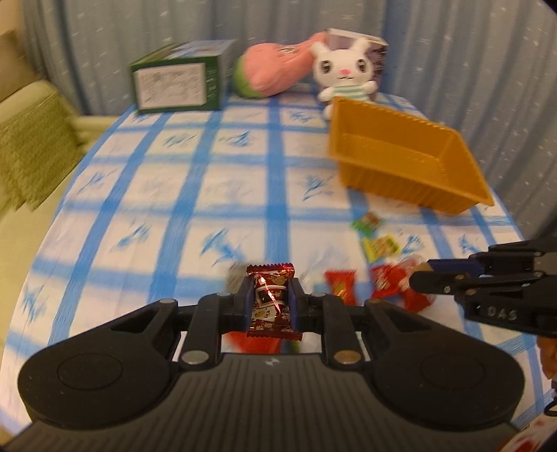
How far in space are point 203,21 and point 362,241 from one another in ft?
2.71

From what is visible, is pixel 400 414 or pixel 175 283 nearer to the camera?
pixel 400 414

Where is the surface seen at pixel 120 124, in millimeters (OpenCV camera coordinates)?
(-335, -212, 477)

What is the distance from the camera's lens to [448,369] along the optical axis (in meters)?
0.05

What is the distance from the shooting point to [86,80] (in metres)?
0.87

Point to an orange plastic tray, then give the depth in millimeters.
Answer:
(411, 163), 423 millimeters

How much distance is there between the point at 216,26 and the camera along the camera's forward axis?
679 mm

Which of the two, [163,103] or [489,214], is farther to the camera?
[163,103]

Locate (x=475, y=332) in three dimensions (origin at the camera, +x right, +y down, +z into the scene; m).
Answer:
(0.243, 0.135, 0.219)

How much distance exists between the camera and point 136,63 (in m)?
0.42

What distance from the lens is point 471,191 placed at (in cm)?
33.4

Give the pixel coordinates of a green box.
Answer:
(178, 82)

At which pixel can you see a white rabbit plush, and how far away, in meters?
[345,71], 0.441 meters

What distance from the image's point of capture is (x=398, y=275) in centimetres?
25.4

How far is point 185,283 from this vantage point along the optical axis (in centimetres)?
25.7

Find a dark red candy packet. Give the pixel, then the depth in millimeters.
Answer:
(272, 303), 144 millimeters

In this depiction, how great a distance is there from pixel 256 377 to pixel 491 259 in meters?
0.22

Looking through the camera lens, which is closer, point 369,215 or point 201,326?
point 201,326

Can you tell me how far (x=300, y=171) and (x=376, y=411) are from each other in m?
0.37

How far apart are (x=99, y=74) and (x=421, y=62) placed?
1300 millimetres

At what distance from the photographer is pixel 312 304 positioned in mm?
102
